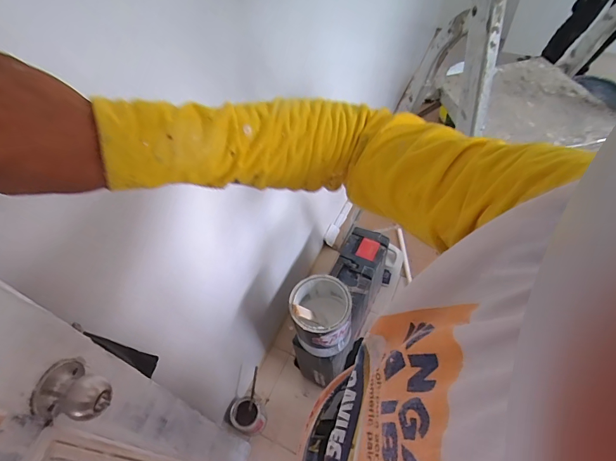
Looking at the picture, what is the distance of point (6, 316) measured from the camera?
14.47 inches

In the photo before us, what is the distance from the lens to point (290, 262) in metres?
1.814

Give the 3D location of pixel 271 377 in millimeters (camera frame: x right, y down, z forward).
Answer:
(-150, 608, 1530)

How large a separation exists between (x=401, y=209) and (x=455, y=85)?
1.821ft

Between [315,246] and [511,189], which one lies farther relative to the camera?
[315,246]

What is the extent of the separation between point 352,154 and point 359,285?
1.006 metres

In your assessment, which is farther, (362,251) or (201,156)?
(362,251)

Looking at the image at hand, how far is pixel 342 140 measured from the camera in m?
0.344

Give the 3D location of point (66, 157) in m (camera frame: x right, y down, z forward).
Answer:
(-0.155, -0.047, 0.238)

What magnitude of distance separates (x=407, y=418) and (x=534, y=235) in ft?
0.469

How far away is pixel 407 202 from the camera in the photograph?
0.311 m

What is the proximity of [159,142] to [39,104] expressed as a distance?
0.072m

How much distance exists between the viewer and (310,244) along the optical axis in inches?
71.11

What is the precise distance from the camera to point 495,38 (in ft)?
1.600

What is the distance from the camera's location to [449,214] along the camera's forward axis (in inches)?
11.40

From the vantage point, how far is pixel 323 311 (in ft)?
3.744

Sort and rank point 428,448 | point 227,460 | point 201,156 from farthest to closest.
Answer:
1. point 227,460
2. point 201,156
3. point 428,448

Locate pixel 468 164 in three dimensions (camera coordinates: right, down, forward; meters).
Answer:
(0.122, -0.051, 0.284)

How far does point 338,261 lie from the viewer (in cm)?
136.3

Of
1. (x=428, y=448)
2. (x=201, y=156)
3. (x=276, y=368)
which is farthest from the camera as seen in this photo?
(x=276, y=368)

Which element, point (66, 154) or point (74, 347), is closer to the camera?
point (66, 154)

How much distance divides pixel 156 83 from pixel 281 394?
123.7cm

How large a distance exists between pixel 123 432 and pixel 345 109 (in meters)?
0.599
